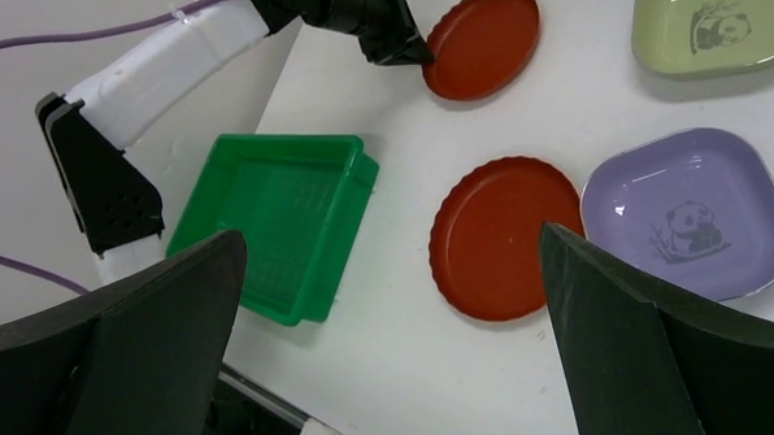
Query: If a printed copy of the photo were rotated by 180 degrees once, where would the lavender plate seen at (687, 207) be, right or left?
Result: Left.
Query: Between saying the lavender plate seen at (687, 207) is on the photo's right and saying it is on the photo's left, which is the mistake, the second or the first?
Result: The second.
